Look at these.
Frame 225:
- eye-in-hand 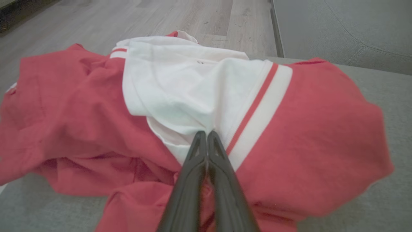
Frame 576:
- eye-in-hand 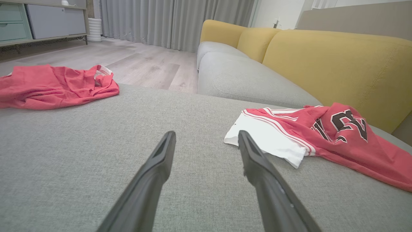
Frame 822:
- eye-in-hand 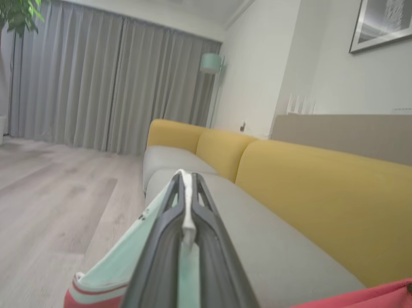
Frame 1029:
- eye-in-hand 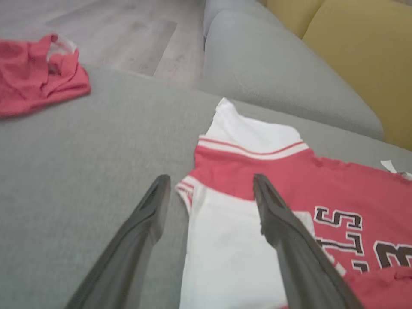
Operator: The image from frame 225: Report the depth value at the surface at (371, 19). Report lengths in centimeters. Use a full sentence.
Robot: The surface at (371, 19) appears at a camera distance of 36.6 cm.
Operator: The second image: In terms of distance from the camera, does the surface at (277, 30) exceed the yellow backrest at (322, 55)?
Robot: yes
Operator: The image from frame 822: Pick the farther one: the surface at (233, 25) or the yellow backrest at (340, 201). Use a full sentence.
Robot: Comparing the surface at (233, 25) with the yellow backrest at (340, 201), the object at greater depth is the surface at (233, 25).
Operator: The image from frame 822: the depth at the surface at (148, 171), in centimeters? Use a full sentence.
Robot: From the look of it, the surface at (148, 171) is 153.8 cm from the camera.
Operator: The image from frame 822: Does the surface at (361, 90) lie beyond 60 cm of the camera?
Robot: yes
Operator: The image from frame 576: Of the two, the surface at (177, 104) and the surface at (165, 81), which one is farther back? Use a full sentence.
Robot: In terms of distance to the camera, between the surface at (177, 104) and the surface at (165, 81) the larger belongs to the surface at (165, 81).
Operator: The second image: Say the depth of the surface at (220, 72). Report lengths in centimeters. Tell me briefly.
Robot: The depth at the surface at (220, 72) is 81.8 cm.
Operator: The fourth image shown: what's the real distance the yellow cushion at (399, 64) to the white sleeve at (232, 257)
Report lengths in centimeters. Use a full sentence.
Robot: The real-world distance between the yellow cushion at (399, 64) and the white sleeve at (232, 257) is approximately 94.1 cm.
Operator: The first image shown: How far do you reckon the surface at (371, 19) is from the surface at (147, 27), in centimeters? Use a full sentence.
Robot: The 3D distance between the surface at (371, 19) and the surface at (147, 27) comes to 112.3 cm.
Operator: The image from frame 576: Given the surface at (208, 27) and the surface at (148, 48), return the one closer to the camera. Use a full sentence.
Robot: Of the surface at (208, 27) and the surface at (148, 48), nearest the camera position is the surface at (208, 27).
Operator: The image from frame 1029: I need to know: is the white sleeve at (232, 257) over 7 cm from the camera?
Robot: yes
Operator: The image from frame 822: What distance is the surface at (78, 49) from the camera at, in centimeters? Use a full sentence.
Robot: The z-distance from the camera to the surface at (78, 49) is 294.6 cm.
